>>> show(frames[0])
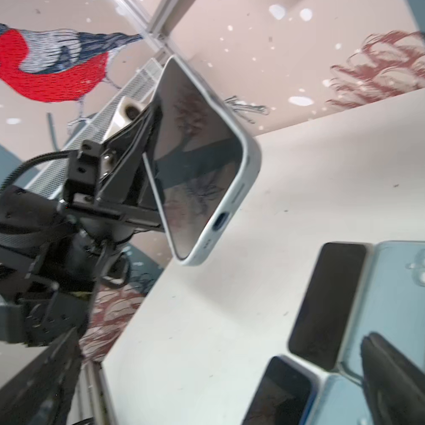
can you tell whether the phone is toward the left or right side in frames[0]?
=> right
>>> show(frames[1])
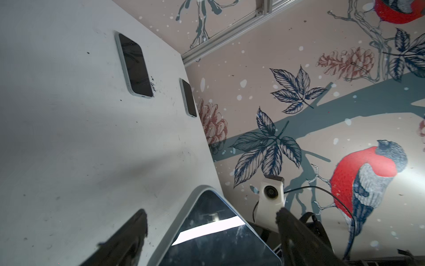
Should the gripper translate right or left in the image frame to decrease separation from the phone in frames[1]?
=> left
